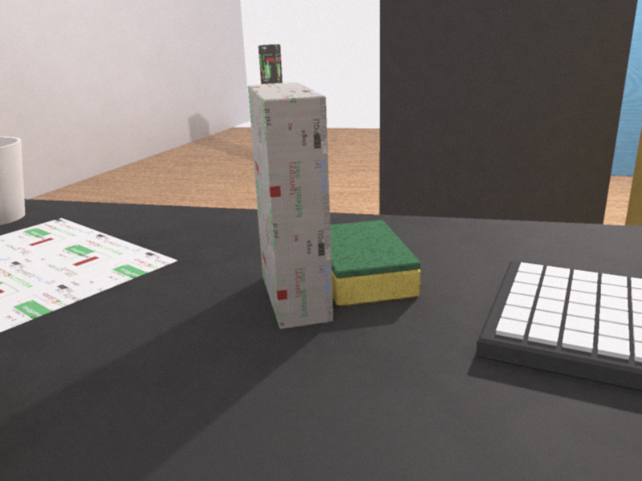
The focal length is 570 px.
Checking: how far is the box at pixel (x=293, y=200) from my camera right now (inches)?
14.3 in.
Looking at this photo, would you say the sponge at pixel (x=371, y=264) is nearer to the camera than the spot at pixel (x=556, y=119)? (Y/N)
Y.
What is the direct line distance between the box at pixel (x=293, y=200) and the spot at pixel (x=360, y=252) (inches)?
3.9 in.
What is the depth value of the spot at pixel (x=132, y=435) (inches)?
11.7 in.
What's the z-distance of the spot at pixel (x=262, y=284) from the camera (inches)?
18.2 in.
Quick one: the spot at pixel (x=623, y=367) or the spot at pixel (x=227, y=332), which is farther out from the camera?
The spot at pixel (x=227, y=332).
